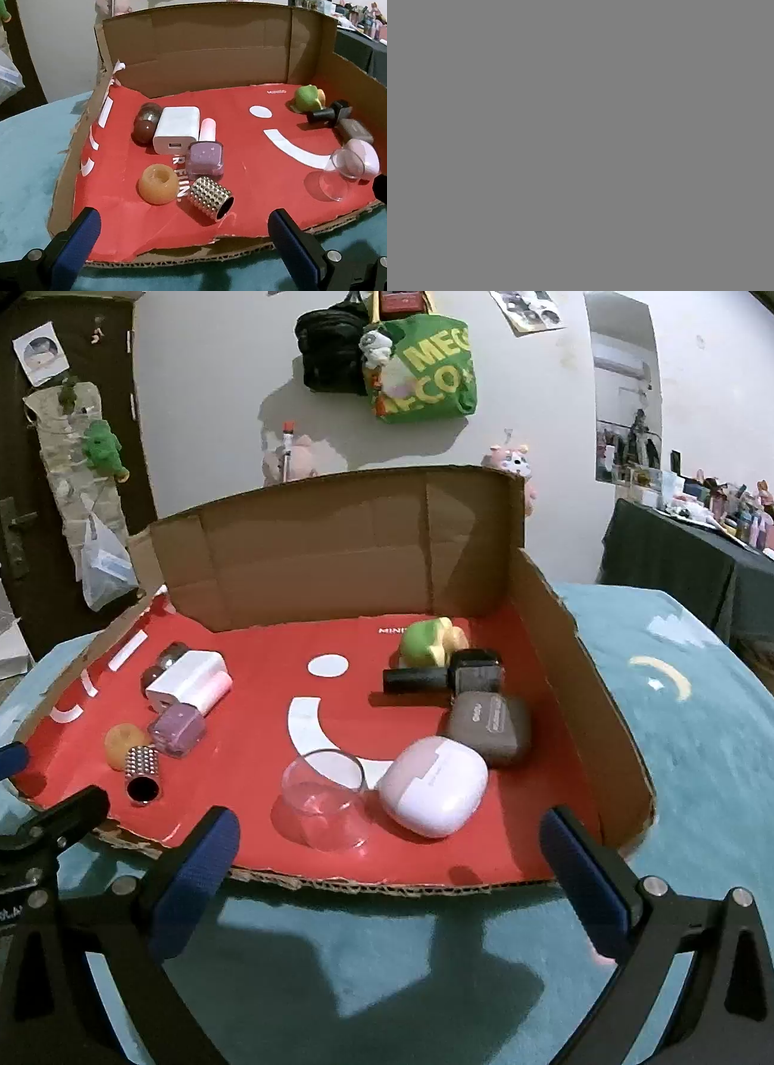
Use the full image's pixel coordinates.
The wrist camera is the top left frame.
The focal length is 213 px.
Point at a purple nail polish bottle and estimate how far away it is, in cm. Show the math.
Position in the image: (206, 156)
Edge pixels: (189, 148), (222, 148)
Apparent size = 222 - 189 = 33 px
True size: about 3.2 cm
Depth = focal length * true size / apparent size = 213 * 3.2 / 33 = 20.7 cm
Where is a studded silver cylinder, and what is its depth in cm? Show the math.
Position in the image: (210, 199)
Edge pixels: (193, 183), (228, 210)
Apparent size = sqrt((228 - 193)^2 + (210 - 183)^2) = 44 px
True size: about 3.5 cm
Depth = focal length * true size / apparent size = 213 * 3.5 / 44 = 16.9 cm
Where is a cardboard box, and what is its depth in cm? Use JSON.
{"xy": [219, 34], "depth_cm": 27.1}
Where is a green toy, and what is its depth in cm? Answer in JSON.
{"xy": [307, 97], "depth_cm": 25.3}
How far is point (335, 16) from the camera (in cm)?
90.1
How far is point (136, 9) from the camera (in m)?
1.027
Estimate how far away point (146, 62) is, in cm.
28.9
